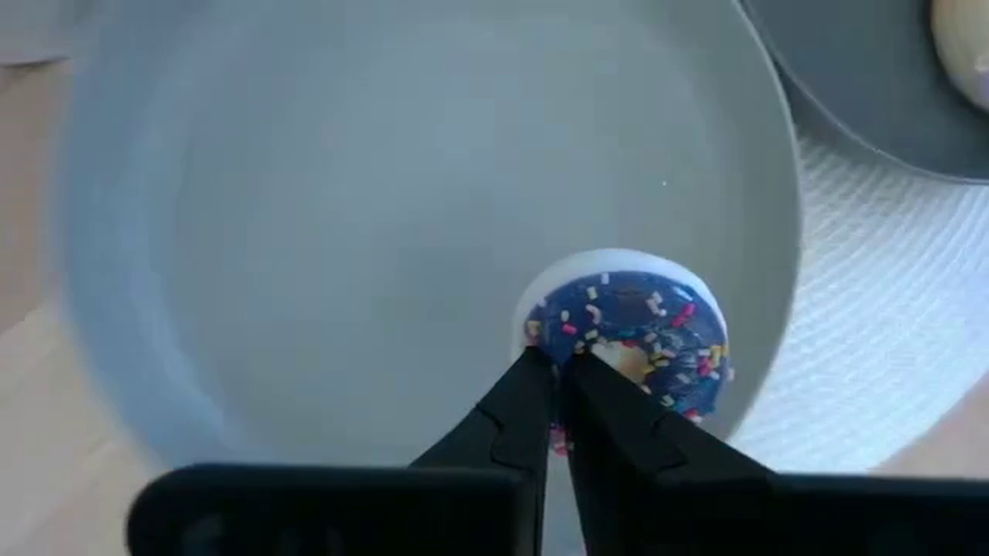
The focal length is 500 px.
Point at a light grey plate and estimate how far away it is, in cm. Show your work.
Location: (309, 232)
Edges: (61, 233), (799, 233)
Size in the image = 799 - 61 = 738 px
True size ~ 19.8 cm
Depth = focal length * true size / size in the image = 500 * 19.8 / 738 = 13.4 cm
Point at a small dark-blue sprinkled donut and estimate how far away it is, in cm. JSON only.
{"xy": [634, 334], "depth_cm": 10.0}
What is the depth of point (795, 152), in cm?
15.1
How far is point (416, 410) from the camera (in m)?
0.153
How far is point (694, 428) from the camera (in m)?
0.068
